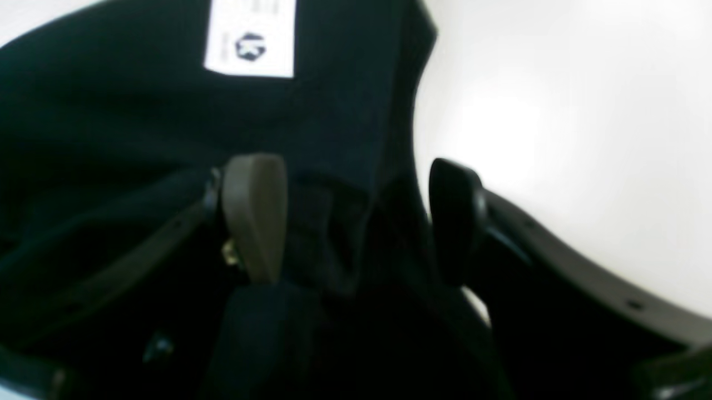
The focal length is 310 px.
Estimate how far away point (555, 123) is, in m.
0.140
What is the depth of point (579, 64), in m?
0.141
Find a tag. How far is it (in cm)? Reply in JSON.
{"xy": [251, 29], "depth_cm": 12.2}
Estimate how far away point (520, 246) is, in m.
0.067
